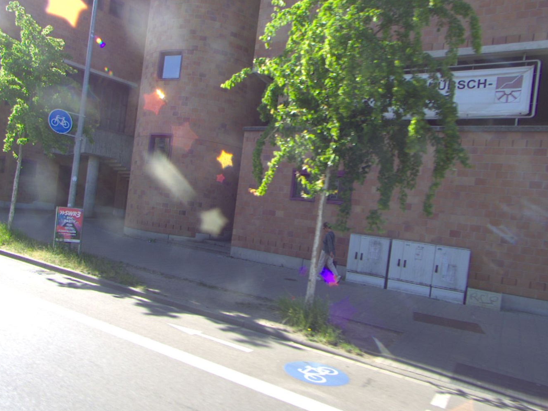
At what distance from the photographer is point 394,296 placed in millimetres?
10501

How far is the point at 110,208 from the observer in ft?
92.6

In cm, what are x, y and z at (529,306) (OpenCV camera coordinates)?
(633, 243, 1021)

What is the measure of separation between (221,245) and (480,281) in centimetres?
915

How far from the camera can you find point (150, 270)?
33.2 ft

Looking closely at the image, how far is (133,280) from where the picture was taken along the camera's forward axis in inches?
333

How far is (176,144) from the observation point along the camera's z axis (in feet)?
53.7

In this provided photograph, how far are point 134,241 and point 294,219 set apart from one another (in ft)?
22.4

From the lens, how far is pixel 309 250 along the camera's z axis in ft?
42.9

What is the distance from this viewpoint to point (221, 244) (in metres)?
16.0

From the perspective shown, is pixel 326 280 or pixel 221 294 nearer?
pixel 221 294

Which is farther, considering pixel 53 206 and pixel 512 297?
pixel 53 206

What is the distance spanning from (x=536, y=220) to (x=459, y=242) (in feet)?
5.90

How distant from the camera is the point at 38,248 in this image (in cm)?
1131

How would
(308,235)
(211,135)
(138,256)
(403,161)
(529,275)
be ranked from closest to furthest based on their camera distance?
(403,161), (529,275), (138,256), (308,235), (211,135)

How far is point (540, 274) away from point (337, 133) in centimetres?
758

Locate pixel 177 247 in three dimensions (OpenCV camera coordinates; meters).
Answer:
(-3.77, 1.58, 15.56)

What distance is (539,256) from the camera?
10.2 m

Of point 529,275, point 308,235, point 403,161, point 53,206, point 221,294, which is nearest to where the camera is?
point 403,161

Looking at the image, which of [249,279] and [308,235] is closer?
[249,279]

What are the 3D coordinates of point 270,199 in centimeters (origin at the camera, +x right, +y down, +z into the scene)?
(-15, -20, 1390)

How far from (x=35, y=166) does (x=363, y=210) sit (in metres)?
21.6

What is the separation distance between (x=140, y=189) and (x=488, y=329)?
44.6 ft
